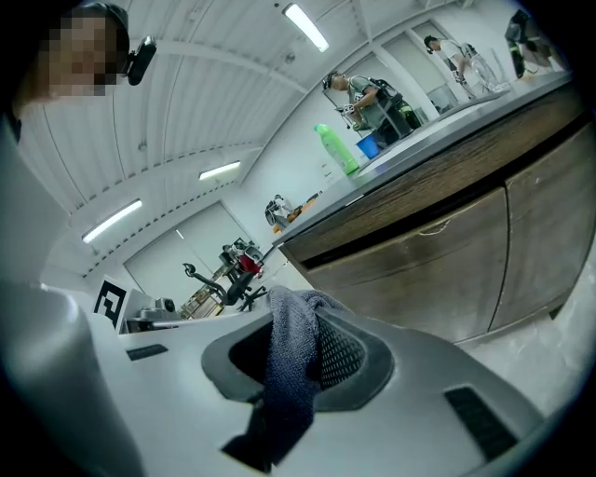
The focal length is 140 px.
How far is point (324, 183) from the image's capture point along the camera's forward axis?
11.519 ft

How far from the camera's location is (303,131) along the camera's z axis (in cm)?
305.0

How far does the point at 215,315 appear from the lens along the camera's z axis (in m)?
2.731

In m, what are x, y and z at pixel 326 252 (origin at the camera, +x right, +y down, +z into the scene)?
(0.049, 0.025, 0.248)

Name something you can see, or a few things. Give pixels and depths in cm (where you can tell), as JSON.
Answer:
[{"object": "grey cloth", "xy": [284, 410]}, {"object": "green bottle", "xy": [337, 151], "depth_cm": 44.9}, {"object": "cabinet doors", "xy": [466, 247]}]

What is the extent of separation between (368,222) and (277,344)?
7.01 inches

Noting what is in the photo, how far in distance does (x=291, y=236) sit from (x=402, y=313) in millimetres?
295

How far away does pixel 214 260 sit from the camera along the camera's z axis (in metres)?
3.780

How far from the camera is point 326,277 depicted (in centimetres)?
27.9

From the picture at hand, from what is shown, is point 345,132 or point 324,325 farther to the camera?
point 345,132

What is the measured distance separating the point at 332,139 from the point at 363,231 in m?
0.416

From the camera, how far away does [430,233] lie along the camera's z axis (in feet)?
0.500

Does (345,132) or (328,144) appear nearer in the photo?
(328,144)

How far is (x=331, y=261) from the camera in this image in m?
0.260

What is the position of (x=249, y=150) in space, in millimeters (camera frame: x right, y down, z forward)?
(-1314, -2314, 3264)

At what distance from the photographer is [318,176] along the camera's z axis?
3479mm

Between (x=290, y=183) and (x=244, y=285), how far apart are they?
3108 millimetres
